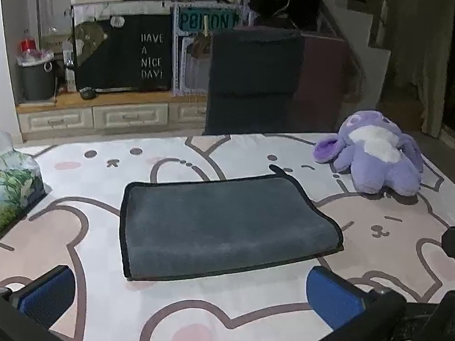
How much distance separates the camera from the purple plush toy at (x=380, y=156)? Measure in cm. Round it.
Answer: 58
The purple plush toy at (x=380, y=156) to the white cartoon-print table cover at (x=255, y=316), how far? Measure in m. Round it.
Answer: 0.39
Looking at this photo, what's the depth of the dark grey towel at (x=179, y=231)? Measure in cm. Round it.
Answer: 48
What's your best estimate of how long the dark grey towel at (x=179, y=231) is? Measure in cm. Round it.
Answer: 30
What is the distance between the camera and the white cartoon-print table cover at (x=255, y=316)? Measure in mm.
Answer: 389
